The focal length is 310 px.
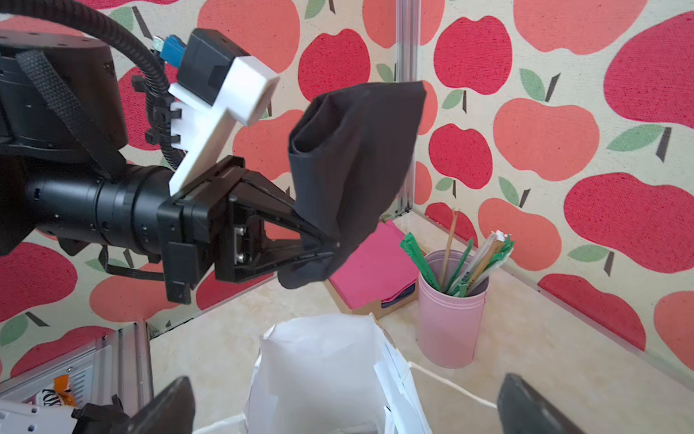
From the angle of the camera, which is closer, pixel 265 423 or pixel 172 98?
pixel 172 98

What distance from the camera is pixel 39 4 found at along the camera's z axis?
11.6 centimetres

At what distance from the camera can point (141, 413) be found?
75 mm

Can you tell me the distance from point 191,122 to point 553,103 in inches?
23.17

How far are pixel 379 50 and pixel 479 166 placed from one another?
34.1cm

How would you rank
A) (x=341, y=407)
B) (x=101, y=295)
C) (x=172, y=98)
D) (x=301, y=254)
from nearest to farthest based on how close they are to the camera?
(x=172, y=98), (x=301, y=254), (x=341, y=407), (x=101, y=295)

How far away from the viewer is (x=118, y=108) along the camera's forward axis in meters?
0.202

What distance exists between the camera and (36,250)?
526 mm

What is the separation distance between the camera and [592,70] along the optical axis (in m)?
0.482

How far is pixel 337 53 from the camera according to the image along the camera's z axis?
26.47 inches

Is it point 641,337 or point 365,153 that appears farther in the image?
point 641,337

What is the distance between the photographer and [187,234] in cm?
18.1

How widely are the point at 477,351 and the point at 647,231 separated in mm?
318

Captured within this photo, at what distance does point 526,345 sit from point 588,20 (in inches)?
19.49

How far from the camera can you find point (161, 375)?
570 mm

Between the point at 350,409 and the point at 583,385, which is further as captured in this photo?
the point at 583,385

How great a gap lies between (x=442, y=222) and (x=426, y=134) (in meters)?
0.233

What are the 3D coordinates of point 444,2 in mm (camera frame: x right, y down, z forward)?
(204, -419, 649)

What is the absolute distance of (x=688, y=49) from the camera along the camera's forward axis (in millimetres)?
394

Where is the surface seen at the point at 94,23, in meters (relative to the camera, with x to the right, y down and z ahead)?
(-0.110, -0.079, 0.134)

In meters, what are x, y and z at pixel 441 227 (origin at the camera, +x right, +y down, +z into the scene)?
(0.257, 0.027, 0.857)

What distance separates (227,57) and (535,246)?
689 mm

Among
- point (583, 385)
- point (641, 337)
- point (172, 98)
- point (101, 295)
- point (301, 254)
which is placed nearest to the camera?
point (172, 98)
